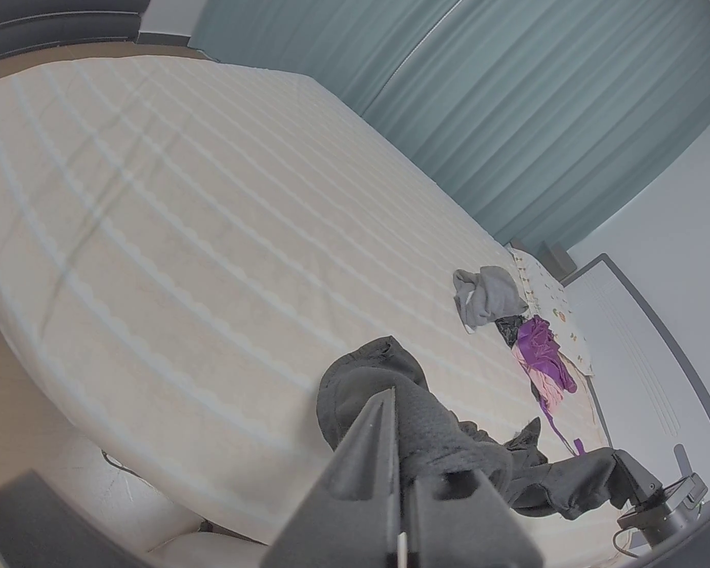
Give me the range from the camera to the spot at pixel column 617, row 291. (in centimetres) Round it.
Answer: 97 cm
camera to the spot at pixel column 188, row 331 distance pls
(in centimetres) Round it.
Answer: 27 cm
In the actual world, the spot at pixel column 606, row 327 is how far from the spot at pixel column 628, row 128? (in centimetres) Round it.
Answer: 126 cm
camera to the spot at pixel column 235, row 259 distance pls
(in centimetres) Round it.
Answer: 36 cm
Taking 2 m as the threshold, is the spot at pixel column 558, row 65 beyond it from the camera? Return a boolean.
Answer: false
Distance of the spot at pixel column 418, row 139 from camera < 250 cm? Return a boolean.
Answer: true
